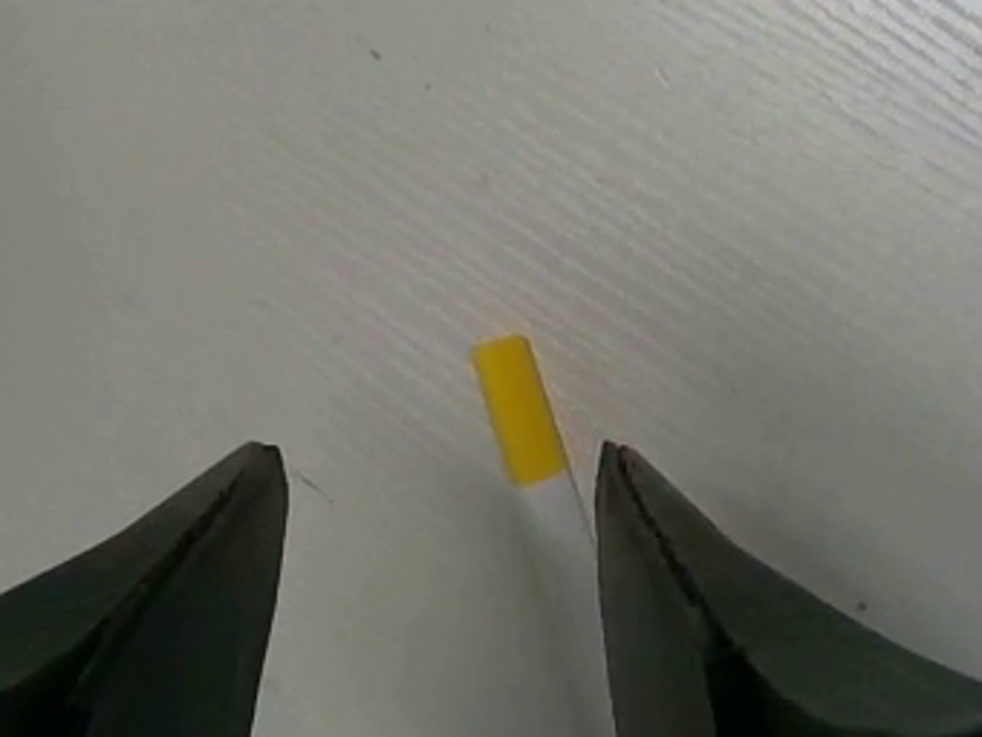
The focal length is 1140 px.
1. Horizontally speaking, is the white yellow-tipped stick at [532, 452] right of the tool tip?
Yes.
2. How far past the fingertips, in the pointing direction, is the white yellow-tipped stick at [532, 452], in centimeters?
5.1
